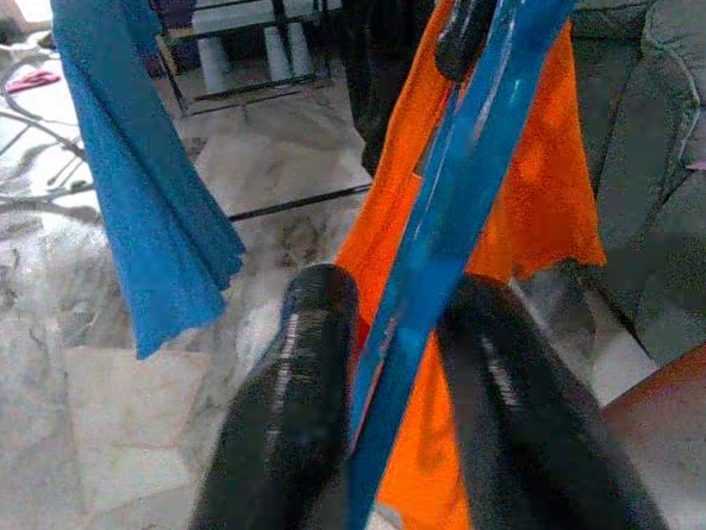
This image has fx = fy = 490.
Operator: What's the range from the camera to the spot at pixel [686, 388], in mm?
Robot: 236 mm or so.
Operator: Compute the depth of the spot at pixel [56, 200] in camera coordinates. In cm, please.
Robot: It's roughly 146.9 cm from the lens.
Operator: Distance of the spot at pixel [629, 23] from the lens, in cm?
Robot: About 75.0 cm from the camera.
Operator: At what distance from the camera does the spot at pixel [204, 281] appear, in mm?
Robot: Looks like 829 mm.
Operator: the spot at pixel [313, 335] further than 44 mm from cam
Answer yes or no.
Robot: yes
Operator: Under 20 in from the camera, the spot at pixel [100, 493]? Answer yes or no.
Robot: no
